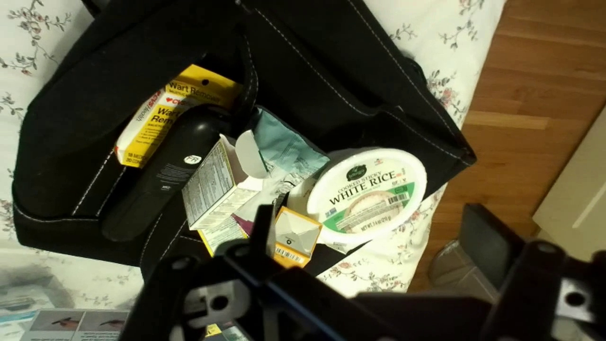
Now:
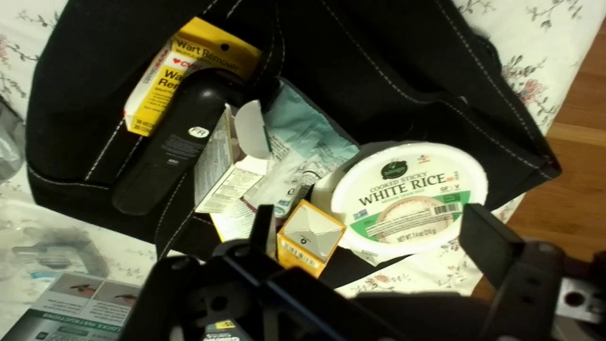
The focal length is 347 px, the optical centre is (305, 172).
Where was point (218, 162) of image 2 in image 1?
[217, 184]
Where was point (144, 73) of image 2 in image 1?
[137, 111]
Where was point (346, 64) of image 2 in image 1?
[308, 89]
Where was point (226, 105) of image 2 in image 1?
[221, 135]
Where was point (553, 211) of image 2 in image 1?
[469, 187]
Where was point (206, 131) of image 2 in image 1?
[199, 158]
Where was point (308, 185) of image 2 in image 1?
[284, 193]
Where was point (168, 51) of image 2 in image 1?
[161, 92]
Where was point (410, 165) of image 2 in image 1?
[369, 167]
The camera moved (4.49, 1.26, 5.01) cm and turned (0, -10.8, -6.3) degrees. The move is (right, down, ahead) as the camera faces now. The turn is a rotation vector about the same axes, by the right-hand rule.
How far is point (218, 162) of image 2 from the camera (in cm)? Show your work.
In image 1: (217, 184)
Lens distortion: small
Corrected for the turn = (217, 184) rotated by (0, 10.8, 6.3) degrees = (283, 178)
Shift in x = 283 - 218 = 65 px
Pixels from centre = 283 - 305 = -22 px
Depth = (focal length · move right - pixels from centre · move ahead) / shift = (347 · 4.49 - (-22) · 5.01) / 65 = (1558.03 - (-110.22)) / 65 = 1668.25 / 65 = 25.7 cm
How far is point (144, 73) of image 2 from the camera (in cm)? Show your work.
In image 1: (137, 111)
Lens distortion: small
Corrected for the turn = (137, 111) rotated by (0, 10.8, 6.3) degrees = (219, 102)
Shift in x = 219 - 144 = 75 px
Pixels from centre = 219 - 305 = -86 px
Depth = (focal length · move right - pixels from centre · move ahead) / shift = (347 · 4.49 - (-86) · 5.01) / 75 = (1558.03 - (-430.86)) / 75 = 1988.89 / 75 = 26.5 cm
